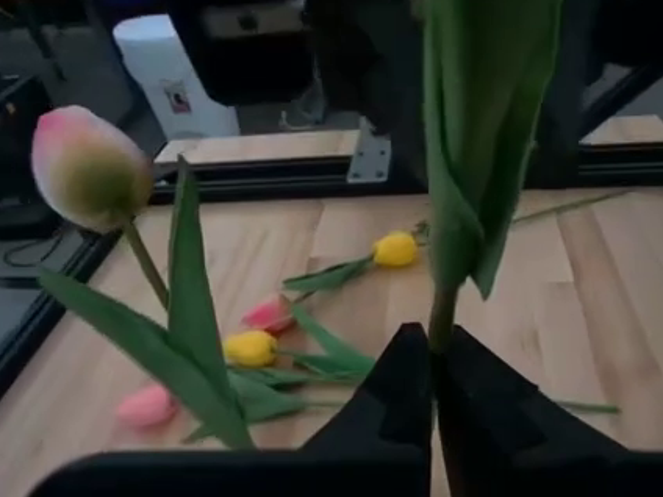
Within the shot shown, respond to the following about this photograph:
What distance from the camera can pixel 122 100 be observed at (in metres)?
3.336

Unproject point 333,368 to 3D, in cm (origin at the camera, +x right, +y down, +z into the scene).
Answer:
(0.3, 10.3, 43.8)

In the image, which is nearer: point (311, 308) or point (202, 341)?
point (202, 341)

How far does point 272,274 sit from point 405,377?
1.610ft

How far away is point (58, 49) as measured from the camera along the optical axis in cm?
432.8

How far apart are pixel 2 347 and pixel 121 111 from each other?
2.992m

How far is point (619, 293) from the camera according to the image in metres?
0.456

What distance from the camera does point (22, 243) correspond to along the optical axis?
7.563 feet

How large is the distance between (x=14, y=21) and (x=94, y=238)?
13.216 feet

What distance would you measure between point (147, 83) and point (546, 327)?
2434 mm

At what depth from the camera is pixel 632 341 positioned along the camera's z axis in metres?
0.411

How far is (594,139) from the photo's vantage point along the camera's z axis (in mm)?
664

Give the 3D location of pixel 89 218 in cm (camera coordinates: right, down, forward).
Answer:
(-8.0, -1.0, 18.0)

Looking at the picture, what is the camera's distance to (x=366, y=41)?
157mm

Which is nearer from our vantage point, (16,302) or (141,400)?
(141,400)

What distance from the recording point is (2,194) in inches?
89.50

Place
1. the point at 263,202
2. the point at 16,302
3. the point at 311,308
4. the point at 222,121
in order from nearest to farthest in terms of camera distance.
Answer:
the point at 311,308 → the point at 263,202 → the point at 16,302 → the point at 222,121

